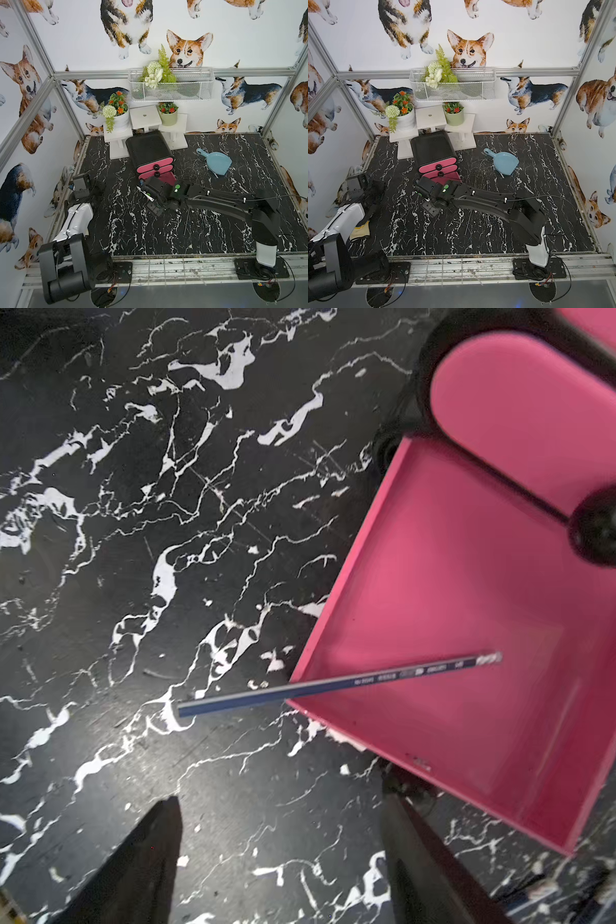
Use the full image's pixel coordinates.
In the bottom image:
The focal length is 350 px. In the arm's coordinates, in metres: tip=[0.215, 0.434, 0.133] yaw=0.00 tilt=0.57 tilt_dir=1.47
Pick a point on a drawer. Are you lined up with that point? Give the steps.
Drawer: at (446, 564)
Where the gripper would land: (272, 730)
Offset right in the picture ≈ 0.107 m
Offset up in the picture ≈ 0.097 m
Picture right, in the arm's axes = (cos(yaw), sin(yaw)) = (cos(0.00), sin(0.00)) = (1.000, 0.000)
Picture up, in the arm's axes = (-sin(yaw), cos(yaw)) = (0.000, 1.000)
Move = offset right × picture right + offset up × picture up = 0.107 × (1.000, 0.000) + 0.097 × (0.000, 1.000) = (0.107, 0.097) m
Target = tip + move = (0.215, 0.434) + (0.107, 0.097) = (0.322, 0.531) m
Distance to move = √(0.107² + 0.097²) = 0.144 m
Lined up (within 0.02 m)? 0.144 ≥ 0.02, so no
